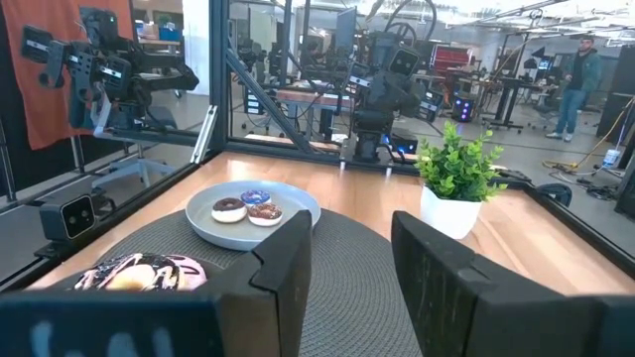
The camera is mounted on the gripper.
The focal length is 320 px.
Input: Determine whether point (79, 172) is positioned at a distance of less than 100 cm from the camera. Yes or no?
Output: No
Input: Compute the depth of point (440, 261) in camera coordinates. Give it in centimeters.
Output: 7.3 cm
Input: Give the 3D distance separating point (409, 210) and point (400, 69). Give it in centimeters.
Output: 25.6 cm
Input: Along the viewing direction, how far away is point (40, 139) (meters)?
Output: 2.089 m
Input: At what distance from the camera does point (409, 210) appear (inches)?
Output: 22.4 in
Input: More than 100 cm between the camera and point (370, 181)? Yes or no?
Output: No
